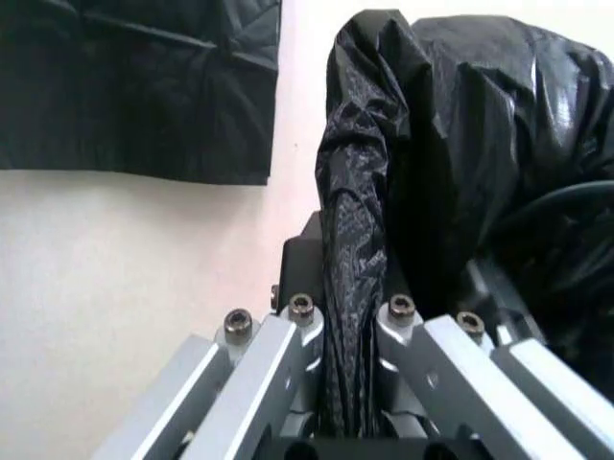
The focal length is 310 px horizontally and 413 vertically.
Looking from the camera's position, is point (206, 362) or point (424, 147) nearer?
point (206, 362)

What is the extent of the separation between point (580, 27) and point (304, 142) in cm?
67.7

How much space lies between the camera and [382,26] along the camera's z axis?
10.8 centimetres

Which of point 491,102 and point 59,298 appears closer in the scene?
point 491,102

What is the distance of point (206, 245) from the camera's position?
44.7cm

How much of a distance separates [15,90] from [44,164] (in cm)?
5.6

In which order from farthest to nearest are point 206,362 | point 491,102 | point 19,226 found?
point 19,226 → point 491,102 → point 206,362

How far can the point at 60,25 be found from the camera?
281mm

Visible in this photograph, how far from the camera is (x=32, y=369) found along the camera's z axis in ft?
1.20

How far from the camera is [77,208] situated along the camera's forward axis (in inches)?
13.78

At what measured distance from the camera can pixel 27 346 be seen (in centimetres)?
35.6

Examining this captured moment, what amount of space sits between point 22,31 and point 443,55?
1.132 feet

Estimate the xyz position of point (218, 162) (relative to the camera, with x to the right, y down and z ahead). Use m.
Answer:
(-0.107, -0.064, 0.385)

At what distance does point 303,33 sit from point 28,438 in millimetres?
538

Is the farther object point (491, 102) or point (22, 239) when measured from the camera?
point (22, 239)

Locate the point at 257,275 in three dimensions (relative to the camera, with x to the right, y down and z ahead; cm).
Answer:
(-7.6, 5.5, 50.8)

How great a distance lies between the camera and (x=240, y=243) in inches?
18.73

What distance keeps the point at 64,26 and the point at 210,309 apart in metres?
0.31

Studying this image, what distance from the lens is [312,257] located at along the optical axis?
10.6 centimetres

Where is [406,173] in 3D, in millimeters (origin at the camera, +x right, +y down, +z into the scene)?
(41, -17, 121)

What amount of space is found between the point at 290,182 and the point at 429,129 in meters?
0.39

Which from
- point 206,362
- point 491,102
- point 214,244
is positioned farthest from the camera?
point 214,244

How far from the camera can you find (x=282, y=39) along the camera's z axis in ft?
1.42
